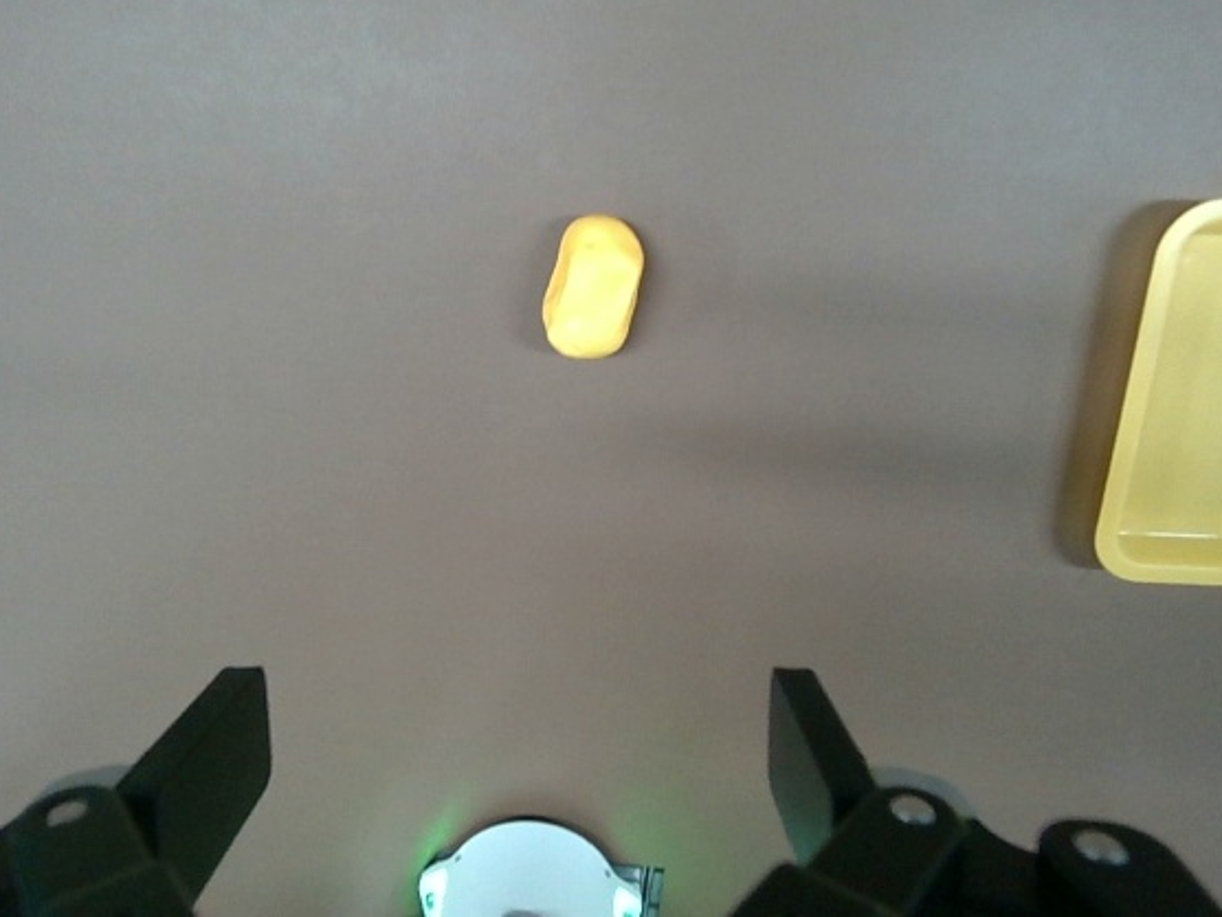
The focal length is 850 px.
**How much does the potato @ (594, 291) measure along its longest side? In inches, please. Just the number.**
3.7

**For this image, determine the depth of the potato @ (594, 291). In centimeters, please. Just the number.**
54.6

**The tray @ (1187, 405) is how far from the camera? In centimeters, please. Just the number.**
57.8

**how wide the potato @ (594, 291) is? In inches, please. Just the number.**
2.4

